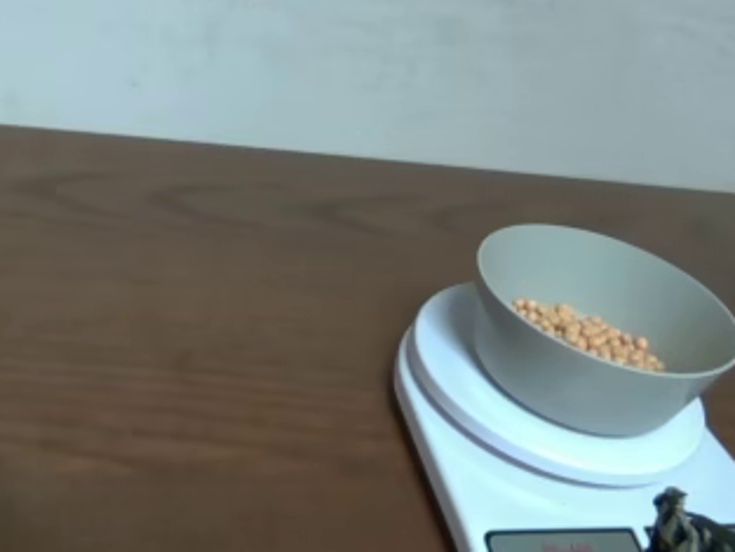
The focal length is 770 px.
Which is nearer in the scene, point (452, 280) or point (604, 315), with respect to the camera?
point (604, 315)

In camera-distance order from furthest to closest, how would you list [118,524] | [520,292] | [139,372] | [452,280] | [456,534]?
[452,280], [520,292], [139,372], [456,534], [118,524]

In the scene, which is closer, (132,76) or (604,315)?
(604,315)

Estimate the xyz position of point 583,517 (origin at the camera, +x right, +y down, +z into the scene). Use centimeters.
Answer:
(8.6, 9.8, 31.7)

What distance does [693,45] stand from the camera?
677 mm

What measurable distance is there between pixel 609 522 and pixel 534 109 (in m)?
0.427

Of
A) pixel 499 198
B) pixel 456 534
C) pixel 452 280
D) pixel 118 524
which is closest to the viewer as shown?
pixel 118 524

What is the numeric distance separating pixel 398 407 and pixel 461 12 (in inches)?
13.89

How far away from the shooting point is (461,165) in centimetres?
67.9

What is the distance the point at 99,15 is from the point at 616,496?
45.4 cm

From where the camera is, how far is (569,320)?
38.9 cm

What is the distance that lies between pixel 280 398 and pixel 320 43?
0.324 metres

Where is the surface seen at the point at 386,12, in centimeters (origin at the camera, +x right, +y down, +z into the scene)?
(1.3, -20.0, 58.8)

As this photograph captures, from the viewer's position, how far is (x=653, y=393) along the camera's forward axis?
0.313 metres

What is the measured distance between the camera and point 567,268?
40.5 cm

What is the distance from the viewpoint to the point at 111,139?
1.878 feet

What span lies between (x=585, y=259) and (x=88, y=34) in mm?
379

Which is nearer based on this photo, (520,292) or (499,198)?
(520,292)

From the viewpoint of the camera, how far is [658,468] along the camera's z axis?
33.8 cm

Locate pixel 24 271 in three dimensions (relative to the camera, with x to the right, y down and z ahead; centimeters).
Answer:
(-19.0, -0.3, 40.5)

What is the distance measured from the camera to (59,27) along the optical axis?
20.79 inches

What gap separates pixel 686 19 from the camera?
0.661m

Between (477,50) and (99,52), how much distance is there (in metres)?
0.295
